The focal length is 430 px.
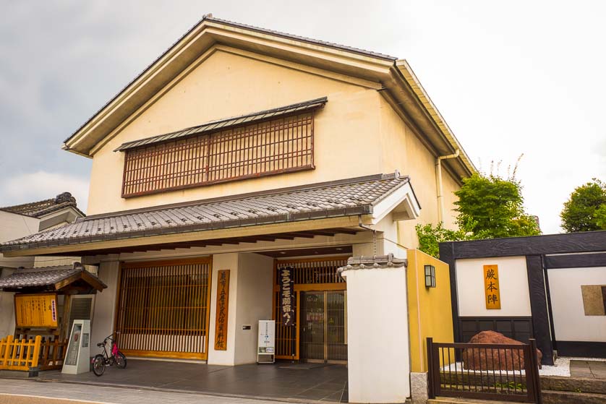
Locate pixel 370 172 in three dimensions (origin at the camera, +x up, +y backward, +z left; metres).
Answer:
(0.68, -9.86, -1.54)

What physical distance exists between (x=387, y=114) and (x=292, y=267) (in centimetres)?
502

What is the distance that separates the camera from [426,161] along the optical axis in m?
13.6

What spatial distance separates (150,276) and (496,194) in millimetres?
11235

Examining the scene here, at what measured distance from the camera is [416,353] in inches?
273

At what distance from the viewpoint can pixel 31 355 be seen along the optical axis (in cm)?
1085

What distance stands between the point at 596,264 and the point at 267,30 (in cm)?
993

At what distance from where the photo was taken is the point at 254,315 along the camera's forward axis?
1196cm

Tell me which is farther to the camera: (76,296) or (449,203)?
(449,203)

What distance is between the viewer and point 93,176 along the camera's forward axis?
14617 millimetres

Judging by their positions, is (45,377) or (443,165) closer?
(45,377)

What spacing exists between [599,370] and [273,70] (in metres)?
10.00

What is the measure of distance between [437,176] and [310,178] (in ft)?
18.8

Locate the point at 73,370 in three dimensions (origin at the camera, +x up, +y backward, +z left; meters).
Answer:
(-3.95, -10.12, 5.38)

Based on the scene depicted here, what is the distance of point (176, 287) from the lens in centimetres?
1262

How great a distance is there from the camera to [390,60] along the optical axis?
31.5 ft

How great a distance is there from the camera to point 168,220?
33.1 feet

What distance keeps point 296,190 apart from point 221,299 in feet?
12.0

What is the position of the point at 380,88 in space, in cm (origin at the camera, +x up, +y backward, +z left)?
(268, -1022, -182)

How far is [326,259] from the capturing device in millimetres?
11875

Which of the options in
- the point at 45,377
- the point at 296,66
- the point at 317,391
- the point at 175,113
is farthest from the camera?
the point at 175,113

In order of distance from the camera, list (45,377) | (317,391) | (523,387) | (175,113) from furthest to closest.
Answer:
(175,113) → (45,377) → (317,391) → (523,387)

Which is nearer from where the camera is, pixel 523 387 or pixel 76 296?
pixel 523 387
